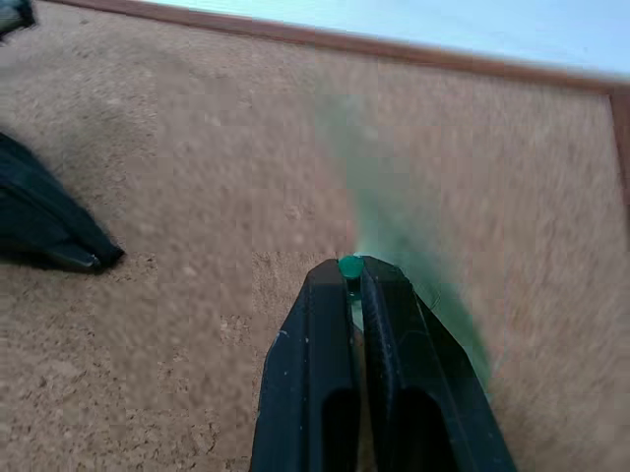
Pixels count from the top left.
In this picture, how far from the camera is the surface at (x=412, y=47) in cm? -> 20.9 cm.
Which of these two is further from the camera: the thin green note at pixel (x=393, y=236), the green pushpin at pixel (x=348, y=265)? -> The thin green note.
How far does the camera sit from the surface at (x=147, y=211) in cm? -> 13.8 cm.
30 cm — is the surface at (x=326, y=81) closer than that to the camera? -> Yes.
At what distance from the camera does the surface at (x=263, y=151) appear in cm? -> 15.7 cm.
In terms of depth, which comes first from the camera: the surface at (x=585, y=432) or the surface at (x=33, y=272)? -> The surface at (x=585, y=432).
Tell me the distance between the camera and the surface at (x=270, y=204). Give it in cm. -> 13.9 cm.
